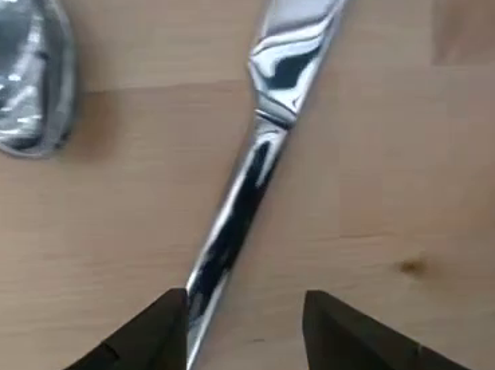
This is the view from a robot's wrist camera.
Listing the silverware @ <6, 47> and the utensil handle @ <266, 142> by position from left to right, someone accidentally reversed the order. Which ended up first, the utensil handle @ <266, 142> or the silverware @ <6, 47>?
=> the utensil handle
For a person facing the camera, which one is on their left, the utensil handle @ <266, 142> or the silverware @ <6, 47>?
=> the utensil handle
